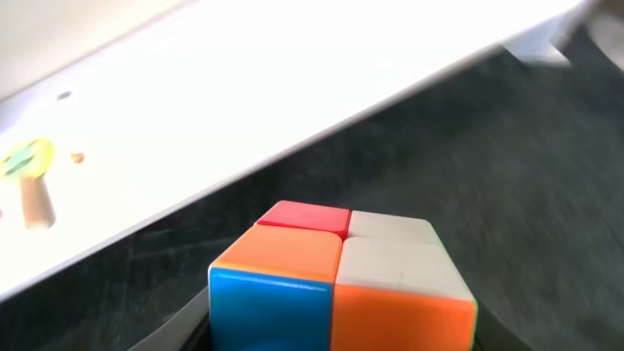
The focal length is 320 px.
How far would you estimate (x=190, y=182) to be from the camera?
0.824 feet

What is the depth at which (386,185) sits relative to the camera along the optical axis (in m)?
0.307

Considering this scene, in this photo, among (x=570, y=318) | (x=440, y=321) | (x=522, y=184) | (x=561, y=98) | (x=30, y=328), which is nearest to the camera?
(x=440, y=321)

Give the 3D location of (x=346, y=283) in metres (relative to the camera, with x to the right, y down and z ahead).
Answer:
(0.007, 0.020, 0.062)

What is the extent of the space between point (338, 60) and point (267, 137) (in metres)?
0.089

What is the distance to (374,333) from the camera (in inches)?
2.55

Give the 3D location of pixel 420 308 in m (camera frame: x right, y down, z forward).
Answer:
(0.021, 0.025, 0.060)

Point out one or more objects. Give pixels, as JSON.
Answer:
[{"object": "puzzle cube", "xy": [340, 273]}]

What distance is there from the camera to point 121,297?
1.058 feet

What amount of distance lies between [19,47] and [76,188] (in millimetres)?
152

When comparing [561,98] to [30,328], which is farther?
[30,328]

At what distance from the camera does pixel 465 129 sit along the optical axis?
0.311m

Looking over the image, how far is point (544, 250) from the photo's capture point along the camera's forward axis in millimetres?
258

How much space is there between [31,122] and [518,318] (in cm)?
46.9

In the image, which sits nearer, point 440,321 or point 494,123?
point 440,321

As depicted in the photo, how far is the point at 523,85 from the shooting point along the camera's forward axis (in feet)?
1.033

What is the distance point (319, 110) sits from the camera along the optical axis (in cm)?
25.2

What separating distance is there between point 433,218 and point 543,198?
9.3cm
